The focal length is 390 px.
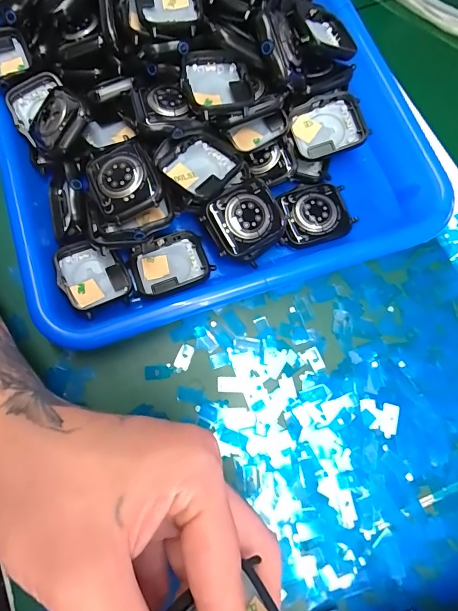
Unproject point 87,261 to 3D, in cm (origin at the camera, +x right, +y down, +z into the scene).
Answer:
(-8.8, -2.8, 22.7)

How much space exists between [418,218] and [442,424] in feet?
0.382

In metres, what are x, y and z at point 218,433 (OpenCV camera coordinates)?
(-0.008, 0.069, 0.223)

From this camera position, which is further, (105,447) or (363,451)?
(363,451)

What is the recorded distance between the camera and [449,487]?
0.759ft

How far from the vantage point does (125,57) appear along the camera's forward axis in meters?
0.223

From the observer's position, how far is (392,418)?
0.767 ft

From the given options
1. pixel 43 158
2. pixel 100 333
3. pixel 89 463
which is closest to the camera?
pixel 89 463

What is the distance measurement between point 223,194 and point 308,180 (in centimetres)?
6.4

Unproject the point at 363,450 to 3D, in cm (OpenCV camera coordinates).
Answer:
(7.1, 7.7, 22.9)

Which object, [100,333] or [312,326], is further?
[312,326]

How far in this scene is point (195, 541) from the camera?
0.135m

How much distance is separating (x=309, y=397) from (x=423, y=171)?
151 millimetres

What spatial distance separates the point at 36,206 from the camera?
0.778 feet

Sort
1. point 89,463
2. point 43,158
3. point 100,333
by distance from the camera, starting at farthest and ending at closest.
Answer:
point 43,158
point 100,333
point 89,463

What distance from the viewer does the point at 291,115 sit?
0.785ft

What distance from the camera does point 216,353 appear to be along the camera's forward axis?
0.763 ft

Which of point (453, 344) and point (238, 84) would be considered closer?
point (238, 84)

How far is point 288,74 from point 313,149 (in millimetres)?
48

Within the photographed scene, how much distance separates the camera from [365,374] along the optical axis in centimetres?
23.8

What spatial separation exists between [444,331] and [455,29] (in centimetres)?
23.4

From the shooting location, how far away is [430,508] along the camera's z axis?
0.229 meters

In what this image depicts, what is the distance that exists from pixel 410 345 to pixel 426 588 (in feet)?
0.393
